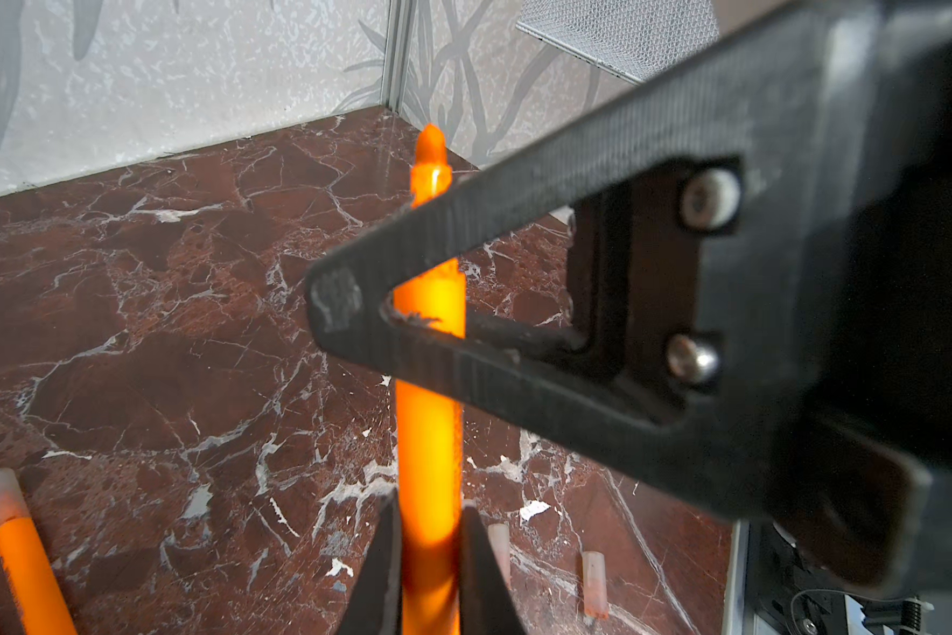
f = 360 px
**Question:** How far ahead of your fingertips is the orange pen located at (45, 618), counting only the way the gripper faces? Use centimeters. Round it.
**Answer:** 4 centimeters

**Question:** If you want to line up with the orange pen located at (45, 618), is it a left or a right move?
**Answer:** Left

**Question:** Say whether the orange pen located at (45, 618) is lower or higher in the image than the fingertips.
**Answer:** Lower

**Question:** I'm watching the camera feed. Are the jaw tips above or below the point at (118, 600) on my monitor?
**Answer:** Above

